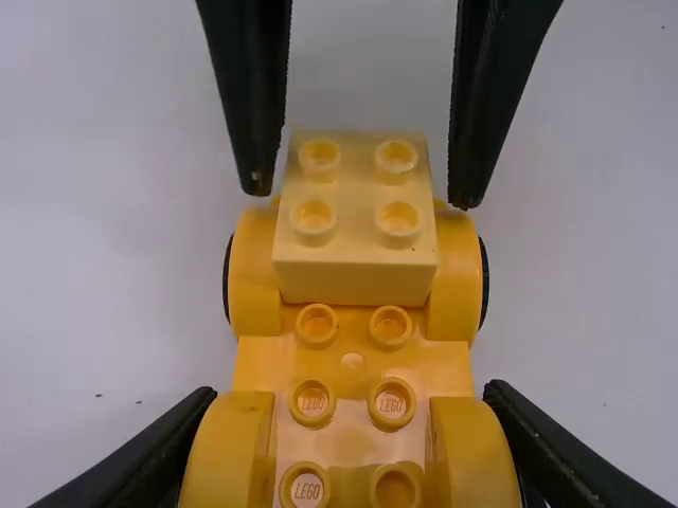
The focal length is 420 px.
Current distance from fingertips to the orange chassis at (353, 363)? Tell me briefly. The orange chassis at (353, 363) is located 1.3 cm from the end effector's fingertips.
